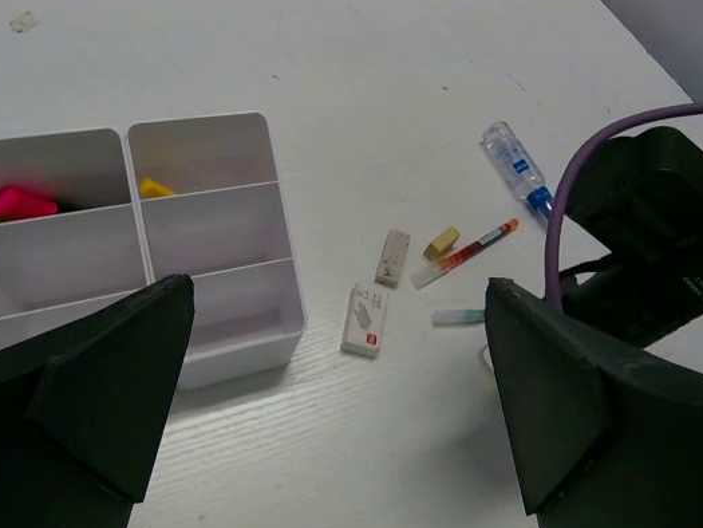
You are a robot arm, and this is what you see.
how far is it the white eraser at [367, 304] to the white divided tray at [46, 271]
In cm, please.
24.3 centimetres.
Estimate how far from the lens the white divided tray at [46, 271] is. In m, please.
0.364 metres.
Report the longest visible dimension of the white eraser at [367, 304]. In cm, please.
5.7 centimetres.
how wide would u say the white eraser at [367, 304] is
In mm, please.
33 millimetres.
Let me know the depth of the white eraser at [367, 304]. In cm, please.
44.6 centimetres.
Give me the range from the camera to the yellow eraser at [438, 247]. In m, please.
0.488 metres.
